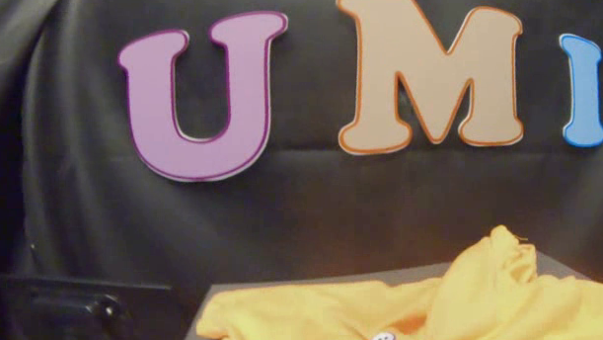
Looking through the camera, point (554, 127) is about 48.7 cm away.
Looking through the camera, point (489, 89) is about 46.3 cm away.
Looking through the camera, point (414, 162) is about 48.7 cm away.
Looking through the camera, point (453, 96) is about 46.2 cm away.
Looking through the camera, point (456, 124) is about 47.4 cm away.
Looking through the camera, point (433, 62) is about 45.0 cm away.
